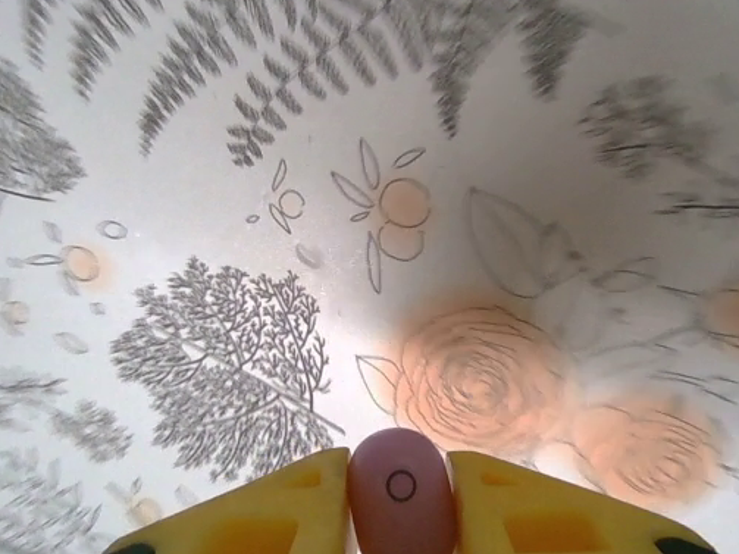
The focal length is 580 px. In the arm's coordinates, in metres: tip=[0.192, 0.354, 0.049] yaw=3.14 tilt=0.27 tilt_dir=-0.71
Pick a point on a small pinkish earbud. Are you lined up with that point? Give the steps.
Small pinkish earbud: pixel (401, 495)
Going straight down, the gripper lands at: (402, 478)
Error right in the image ≈ 0.003 m
Error up in the image ≈ 0.007 m (as if seen from straight overhead; perspective puts the point's pixel below the landing spot)
Image right, in the arm's axes = (cos(yaw), sin(yaw)) = (cos(3.14), sin(3.14)) = (-1.000, 0.002)
Image up, in the arm's axes = (-sin(yaw), cos(yaw)) = (-0.002, -1.000)
Move = error right × image right + error up × image up = 0.003 × (-1.000, 0.002) + 0.007 × (-0.002, -1.000) = (-0.003, -0.007) m
Target = tip + move = (0.192, 0.354) + (-0.003, -0.007) = (0.189, 0.347) m
Length of the move = √((-0.003)² + (-0.007)²) = 0.008 m
Lined up (within 0.02 m)? 0.008 < 0.02, so yes
